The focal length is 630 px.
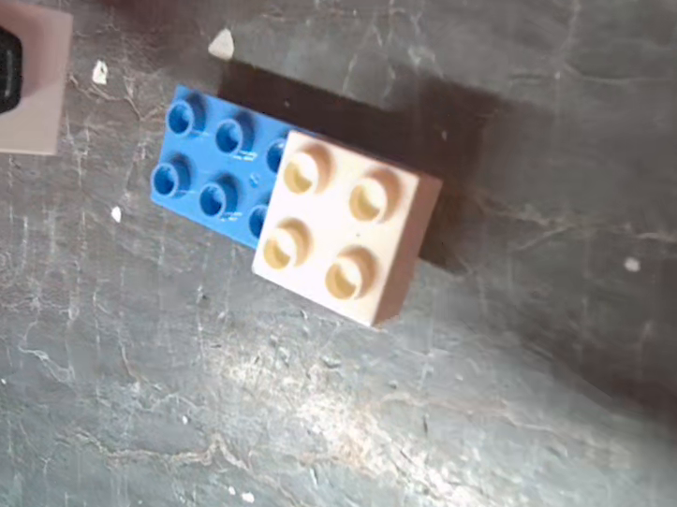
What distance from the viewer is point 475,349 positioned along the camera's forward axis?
0.535ft

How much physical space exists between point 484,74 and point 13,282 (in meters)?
0.180

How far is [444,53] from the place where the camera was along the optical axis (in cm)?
16.3

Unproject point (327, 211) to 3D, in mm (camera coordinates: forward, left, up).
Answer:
(136, 2, 8)

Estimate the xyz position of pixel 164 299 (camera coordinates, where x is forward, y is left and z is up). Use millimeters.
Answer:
(203, 56, -14)

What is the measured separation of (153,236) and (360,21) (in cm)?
9.0

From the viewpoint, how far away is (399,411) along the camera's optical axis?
17.2cm

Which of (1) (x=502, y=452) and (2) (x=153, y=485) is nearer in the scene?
(1) (x=502, y=452)

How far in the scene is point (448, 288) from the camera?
0.165 meters

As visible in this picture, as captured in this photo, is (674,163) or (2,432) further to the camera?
(2,432)

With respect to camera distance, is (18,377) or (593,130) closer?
(593,130)

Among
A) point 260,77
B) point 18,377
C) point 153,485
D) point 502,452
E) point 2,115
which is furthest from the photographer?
point 18,377

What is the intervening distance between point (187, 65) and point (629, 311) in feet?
0.461

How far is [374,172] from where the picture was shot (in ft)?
0.431

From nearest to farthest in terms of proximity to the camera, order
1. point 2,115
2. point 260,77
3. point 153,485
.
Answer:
1. point 2,115
2. point 260,77
3. point 153,485

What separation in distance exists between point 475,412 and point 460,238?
0.043m

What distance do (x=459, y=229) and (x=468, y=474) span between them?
6.0 centimetres

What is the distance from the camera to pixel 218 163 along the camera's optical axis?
0.169m

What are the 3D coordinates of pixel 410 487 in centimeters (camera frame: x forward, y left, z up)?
(17.2, -2.0, -6.0)

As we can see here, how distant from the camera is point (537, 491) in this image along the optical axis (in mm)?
158

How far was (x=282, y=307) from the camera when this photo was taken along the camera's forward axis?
18.6 centimetres

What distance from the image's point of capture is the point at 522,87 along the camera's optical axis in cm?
15.6

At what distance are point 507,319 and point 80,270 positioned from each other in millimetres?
144
